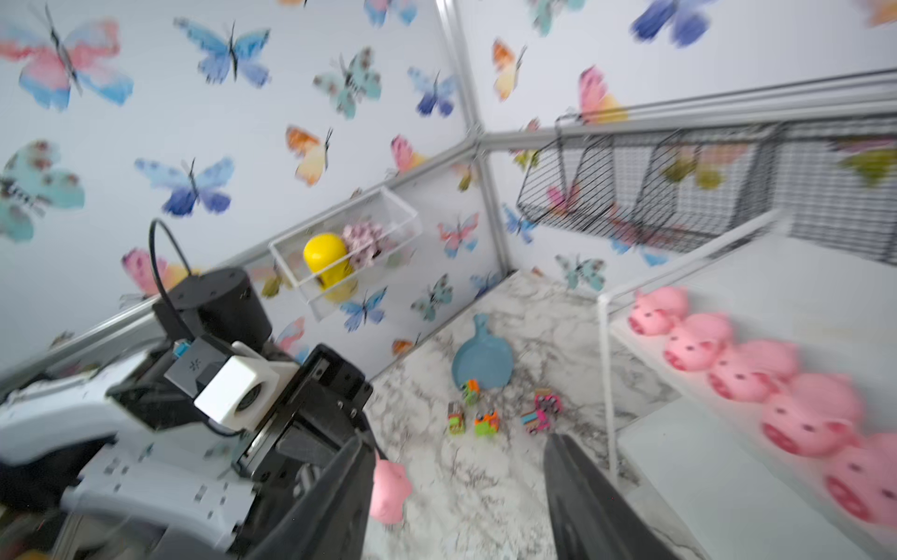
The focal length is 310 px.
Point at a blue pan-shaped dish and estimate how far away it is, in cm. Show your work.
Position in the image: (484, 358)
Opposite edges: (458, 350), (511, 351)
Span in the image = √((511 - 458)² + (351 - 350)²) = 53 px
Actual span ≈ 13.0 cm
Distance = focal length × actual span / span in the image = 310 × 13.0 / 53 = 76.0 cm
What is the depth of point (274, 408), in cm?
22.1
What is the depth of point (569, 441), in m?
0.091
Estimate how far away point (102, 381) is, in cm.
23.2
